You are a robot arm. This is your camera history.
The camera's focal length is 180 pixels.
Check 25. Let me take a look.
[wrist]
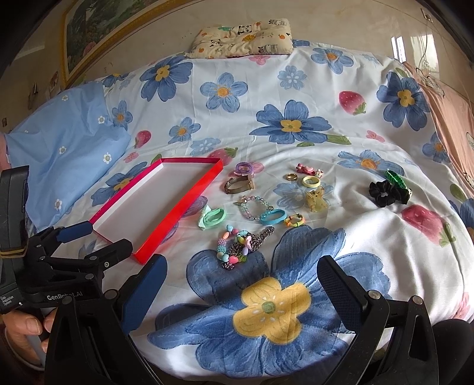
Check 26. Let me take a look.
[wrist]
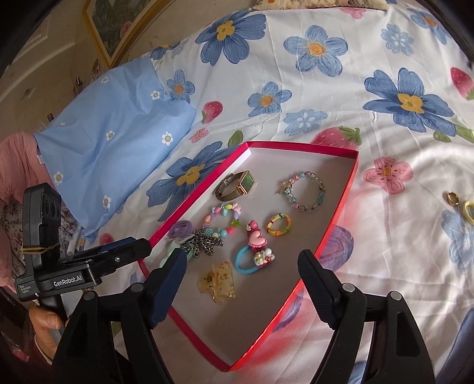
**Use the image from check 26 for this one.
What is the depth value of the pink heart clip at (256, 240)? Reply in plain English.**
By my estimate, the pink heart clip at (256, 240) is 19.3 cm from the camera.

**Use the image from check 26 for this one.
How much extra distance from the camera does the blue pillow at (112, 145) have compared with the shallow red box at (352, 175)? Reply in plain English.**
How much farther the blue pillow at (112, 145) is than the shallow red box at (352, 175) from the camera: 40.5 cm.

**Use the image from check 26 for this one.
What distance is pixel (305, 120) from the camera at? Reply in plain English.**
The depth of pixel (305, 120) is 39.8 cm.

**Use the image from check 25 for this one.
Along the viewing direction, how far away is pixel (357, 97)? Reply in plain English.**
The scene depth at pixel (357, 97) is 51.2 cm.

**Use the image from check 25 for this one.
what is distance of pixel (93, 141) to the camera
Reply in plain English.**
The camera is separated from pixel (93, 141) by 63.9 cm.

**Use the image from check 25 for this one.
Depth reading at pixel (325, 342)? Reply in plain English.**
The distance between the camera and pixel (325, 342) comes out to 12.4 cm.

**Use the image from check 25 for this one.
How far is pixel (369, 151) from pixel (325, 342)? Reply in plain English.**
Straight-line distance, pixel (369, 151) to pixel (325, 342): 48.1 cm.

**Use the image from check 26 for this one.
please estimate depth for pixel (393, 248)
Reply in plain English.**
The distance from the camera to pixel (393, 248) is 13.2 cm.

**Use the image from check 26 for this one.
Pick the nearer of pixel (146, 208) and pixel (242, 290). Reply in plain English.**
Of pixel (242, 290) and pixel (146, 208), the one nearer the lens is pixel (242, 290).

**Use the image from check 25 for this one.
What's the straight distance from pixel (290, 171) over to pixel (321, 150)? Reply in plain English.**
The Euclidean distance from pixel (290, 171) to pixel (321, 150) measures 13.2 cm.

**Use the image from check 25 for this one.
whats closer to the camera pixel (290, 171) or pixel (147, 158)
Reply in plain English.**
Of pixel (290, 171) and pixel (147, 158), the shallower in depth is pixel (290, 171).

